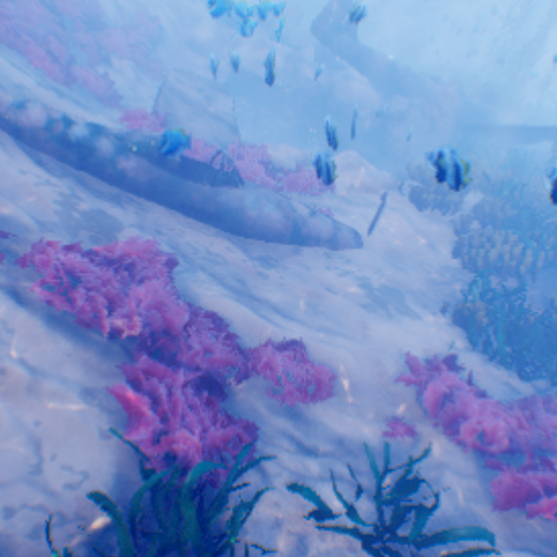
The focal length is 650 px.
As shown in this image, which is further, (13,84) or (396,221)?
(396,221)

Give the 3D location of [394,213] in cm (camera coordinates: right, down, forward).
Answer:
(274, -154, 1520)

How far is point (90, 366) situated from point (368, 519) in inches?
135

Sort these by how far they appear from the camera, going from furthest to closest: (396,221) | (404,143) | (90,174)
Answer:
1. (404,143)
2. (396,221)
3. (90,174)

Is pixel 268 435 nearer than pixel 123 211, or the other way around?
pixel 268 435

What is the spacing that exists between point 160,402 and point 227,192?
543 centimetres

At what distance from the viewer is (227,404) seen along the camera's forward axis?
7785mm

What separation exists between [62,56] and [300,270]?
30.1 ft

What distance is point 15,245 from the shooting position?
7.99 m

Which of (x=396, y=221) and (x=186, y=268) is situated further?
(x=396, y=221)

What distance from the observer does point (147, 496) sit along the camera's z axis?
20.4ft

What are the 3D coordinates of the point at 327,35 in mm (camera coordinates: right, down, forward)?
(1813, -8872, 23593)

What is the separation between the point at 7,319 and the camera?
7.08m

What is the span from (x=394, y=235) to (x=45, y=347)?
354 inches

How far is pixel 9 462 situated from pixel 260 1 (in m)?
10.2

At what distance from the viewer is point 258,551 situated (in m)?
6.16

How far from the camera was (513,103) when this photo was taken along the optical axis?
1327 inches

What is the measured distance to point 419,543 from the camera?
22.4 feet

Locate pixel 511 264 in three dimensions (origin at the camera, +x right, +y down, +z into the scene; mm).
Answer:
(4961, -314, 13761)

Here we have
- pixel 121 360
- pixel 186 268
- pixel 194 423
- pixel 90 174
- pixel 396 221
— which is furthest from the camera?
pixel 396 221

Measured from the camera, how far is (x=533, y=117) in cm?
3342

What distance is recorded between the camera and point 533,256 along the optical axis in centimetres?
1388

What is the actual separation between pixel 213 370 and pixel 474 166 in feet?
42.1
